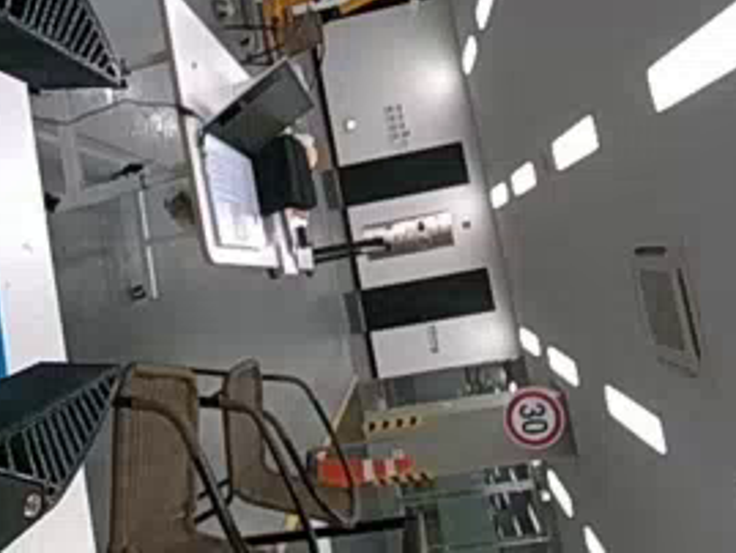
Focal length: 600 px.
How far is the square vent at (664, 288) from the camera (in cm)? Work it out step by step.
True size ≈ 81.0 cm
Opposite edges: (657, 244), (677, 366)
Apparent size = √((677 - 657)² + (366 - 244)²) = 124 px
Distance from the camera = focal length × true size / apparent size = 600 × 81.0 / 124 = 391.9 cm
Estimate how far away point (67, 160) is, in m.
1.36
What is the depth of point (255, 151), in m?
1.55
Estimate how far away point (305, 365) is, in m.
5.41
